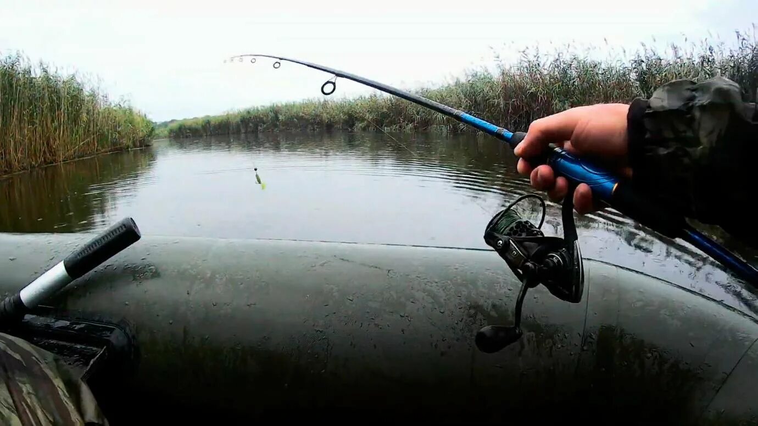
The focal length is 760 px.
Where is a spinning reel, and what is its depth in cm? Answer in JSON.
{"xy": [533, 262], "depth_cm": 57.5}
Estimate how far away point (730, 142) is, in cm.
49.3
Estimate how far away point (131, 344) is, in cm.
65.4
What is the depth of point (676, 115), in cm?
51.1
